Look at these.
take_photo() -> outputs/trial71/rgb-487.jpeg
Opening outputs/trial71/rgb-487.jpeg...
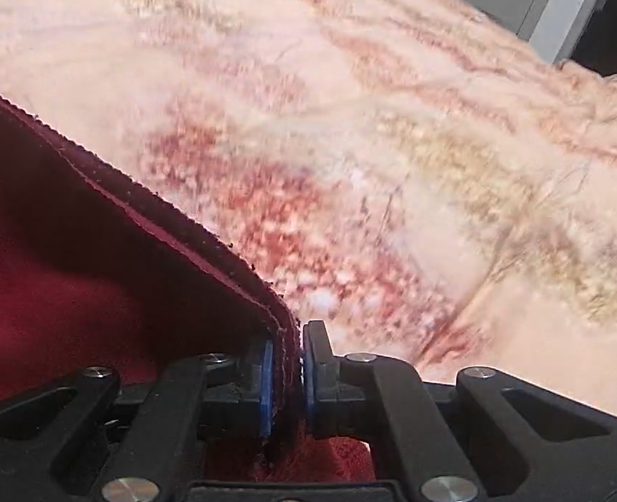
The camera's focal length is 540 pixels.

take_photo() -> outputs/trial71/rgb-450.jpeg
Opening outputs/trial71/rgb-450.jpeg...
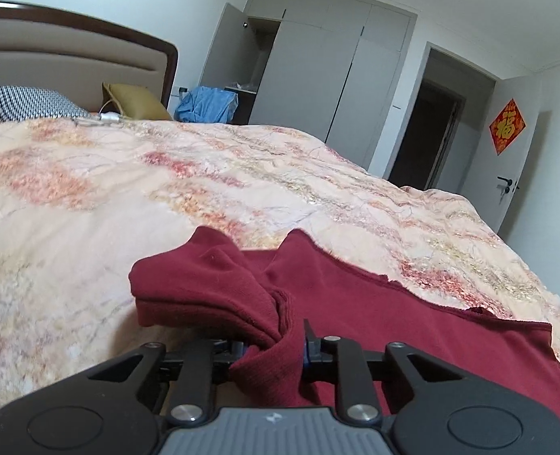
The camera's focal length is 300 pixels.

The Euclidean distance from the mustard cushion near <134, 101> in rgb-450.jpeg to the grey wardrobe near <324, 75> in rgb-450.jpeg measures 74 inches.
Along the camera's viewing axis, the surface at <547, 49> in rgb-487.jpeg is 93 inches out.
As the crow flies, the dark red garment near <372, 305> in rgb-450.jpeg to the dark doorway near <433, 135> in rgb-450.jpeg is 174 inches.
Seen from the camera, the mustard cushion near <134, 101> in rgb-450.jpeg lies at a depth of 56 inches.
